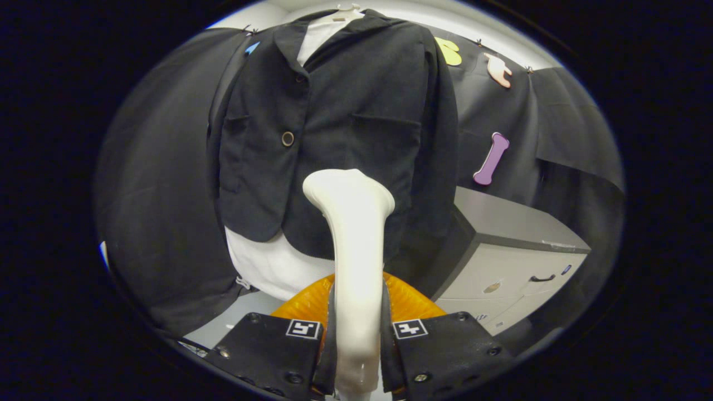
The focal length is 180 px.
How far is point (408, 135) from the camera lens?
8.93 inches

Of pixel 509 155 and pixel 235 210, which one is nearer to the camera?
pixel 235 210

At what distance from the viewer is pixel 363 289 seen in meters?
0.10

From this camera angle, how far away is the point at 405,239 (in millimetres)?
305

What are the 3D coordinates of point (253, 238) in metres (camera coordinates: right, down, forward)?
(-0.190, 0.072, 0.267)

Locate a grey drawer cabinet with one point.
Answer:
(513,250)

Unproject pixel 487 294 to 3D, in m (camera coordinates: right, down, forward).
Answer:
(0.247, 0.206, 0.238)

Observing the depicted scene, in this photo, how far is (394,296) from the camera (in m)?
0.10

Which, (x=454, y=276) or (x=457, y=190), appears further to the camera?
(x=457, y=190)

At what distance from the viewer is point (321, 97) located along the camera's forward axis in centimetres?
21.9

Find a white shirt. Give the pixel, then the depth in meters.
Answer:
[267,264], 0.290 meters

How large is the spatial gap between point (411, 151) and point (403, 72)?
157 mm

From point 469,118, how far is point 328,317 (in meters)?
0.85

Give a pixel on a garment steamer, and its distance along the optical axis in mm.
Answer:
[353,234], 123 mm

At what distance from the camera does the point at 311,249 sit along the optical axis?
10.56 inches

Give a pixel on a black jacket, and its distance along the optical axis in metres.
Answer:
(345, 123), 0.228 metres

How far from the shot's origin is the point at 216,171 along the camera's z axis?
0.982 ft

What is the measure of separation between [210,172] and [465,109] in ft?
3.01

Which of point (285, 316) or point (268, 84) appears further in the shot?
point (268, 84)

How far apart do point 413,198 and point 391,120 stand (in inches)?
5.70

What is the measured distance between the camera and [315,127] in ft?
0.76
